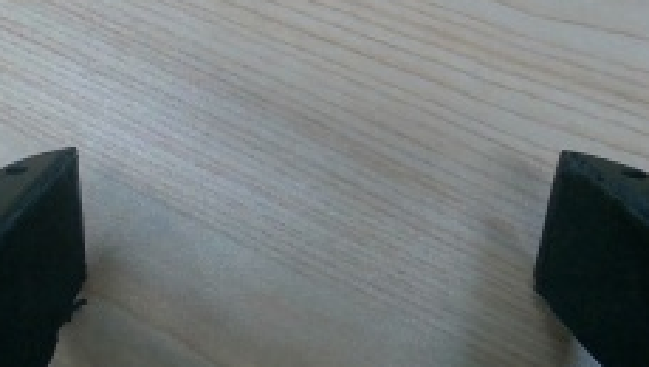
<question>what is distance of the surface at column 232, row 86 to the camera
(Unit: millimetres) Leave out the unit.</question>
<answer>121</answer>
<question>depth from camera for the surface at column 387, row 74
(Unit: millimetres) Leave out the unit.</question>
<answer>125</answer>
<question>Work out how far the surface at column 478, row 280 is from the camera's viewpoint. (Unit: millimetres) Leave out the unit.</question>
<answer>109</answer>
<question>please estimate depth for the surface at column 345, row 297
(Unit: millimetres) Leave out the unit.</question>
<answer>105</answer>
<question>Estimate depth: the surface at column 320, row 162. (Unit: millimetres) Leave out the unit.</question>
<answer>116</answer>
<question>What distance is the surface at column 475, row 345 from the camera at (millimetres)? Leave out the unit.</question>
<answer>104</answer>
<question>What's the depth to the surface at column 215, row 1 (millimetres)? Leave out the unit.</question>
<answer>129</answer>
